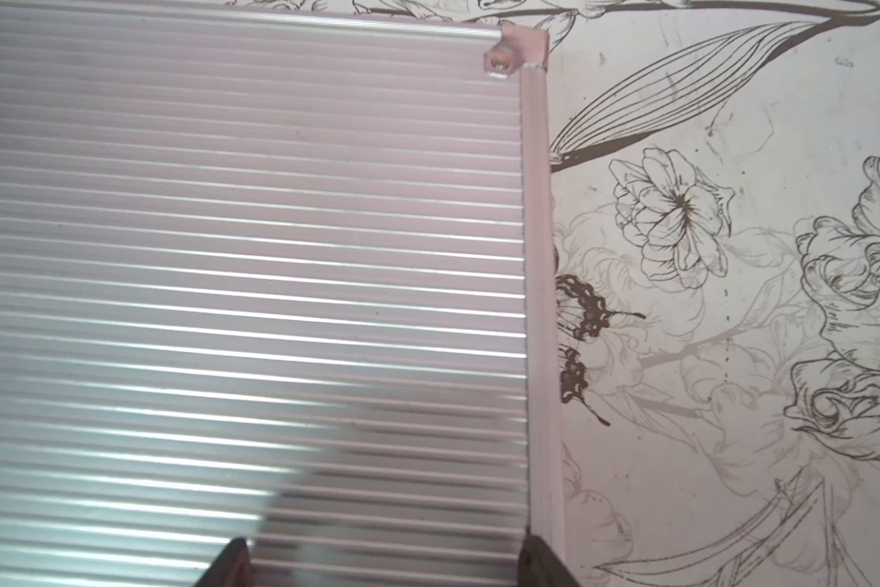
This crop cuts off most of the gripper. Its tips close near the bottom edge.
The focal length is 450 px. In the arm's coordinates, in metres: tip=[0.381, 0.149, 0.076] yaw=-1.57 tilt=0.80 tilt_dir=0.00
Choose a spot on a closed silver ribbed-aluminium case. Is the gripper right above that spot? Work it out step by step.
Closed silver ribbed-aluminium case: pixel (173, 299)
Spot straight below the gripper: (388, 561)
Offset right in the picture ≈ -0.057 m
Offset up in the picture ≈ 0.057 m
Picture right, in the arm's axes = (cos(yaw), sin(yaw)) = (cos(-1.57), sin(-1.57)) = (0.001, -1.000)
Picture up, in the arm's axes = (-sin(yaw), cos(yaw)) = (1.000, 0.001)
Move = offset right × picture right + offset up × picture up = -0.057 × (0.001, -1.000) + 0.057 × (1.000, 0.001) = (0.057, 0.057) m
Goal = tip + move = (0.381, 0.149) + (0.057, 0.057) = (0.438, 0.206) m
Distance to move = √(0.057² + 0.057²) = 0.081 m
Lined up (within 0.02 m)? 0.081 ≥ 0.02, so no
